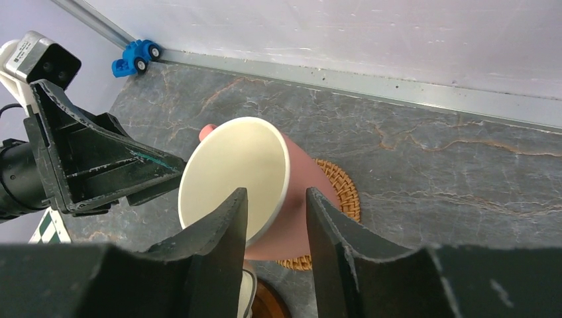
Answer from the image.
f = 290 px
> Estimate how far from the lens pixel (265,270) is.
Maybe 25.5 centimeters.
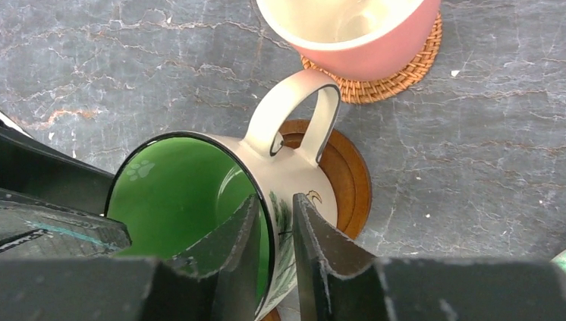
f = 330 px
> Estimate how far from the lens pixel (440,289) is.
Maybe 3.2 centimeters.
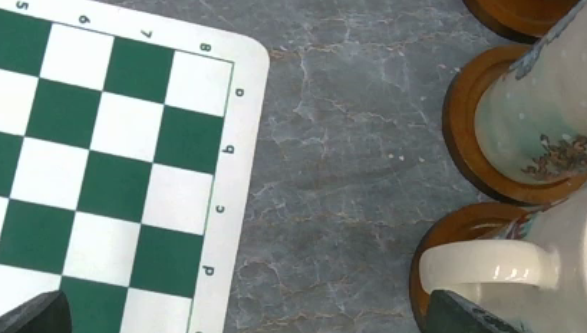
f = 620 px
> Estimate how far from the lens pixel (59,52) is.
Maybe 36.8 centimeters.
